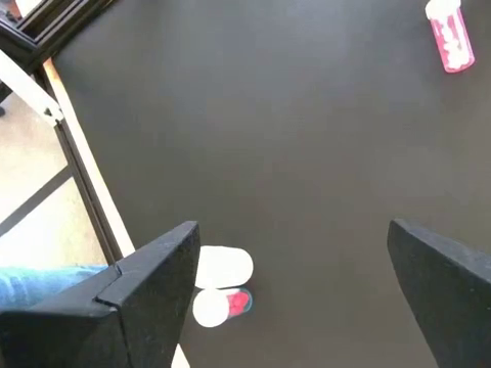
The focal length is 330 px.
Operator: What lateral offset separates the white cap at [212, 302] from the gripper's fingertips? In metres, please. Just the number. Use signs: + is left.
Robot: 0.055
Operator: Should you shift left or right to be lined up with the pink bottle at [452, 51]?
Robot: right
Operator: How much further along its pointing direction must the tool tip go to reach the level of the white cap at [212, 302]? In metres, please. Just the number.
Robot: 0.103
Operator: Forward gap along the approach axis between gripper tips and the pink bottle at [452, 51]? In metres, please. Just the number.
Robot: 0.200
Operator: In image space from the wrist cam, does the gripper go up or down toward the pink bottle at [452, 51]?
Robot: up
